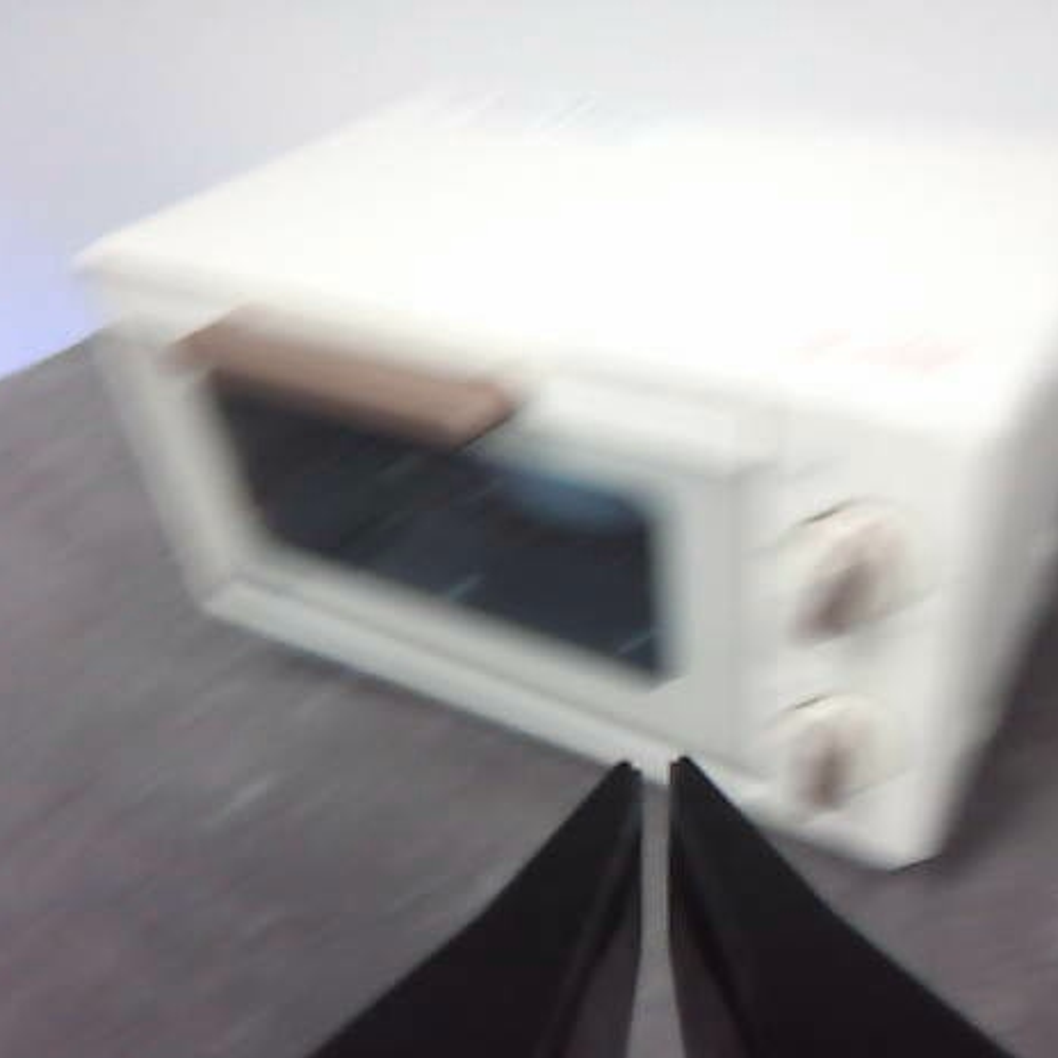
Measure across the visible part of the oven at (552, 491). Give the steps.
Actual size: about 26.8 cm
Endpoints: (496, 717), (644, 127)
Apparent size = sqrt((644 - 496)^2 + (717 - 127)^2) = 608 px
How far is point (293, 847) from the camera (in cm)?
42.3
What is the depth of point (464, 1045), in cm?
6.8
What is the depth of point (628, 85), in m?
0.68
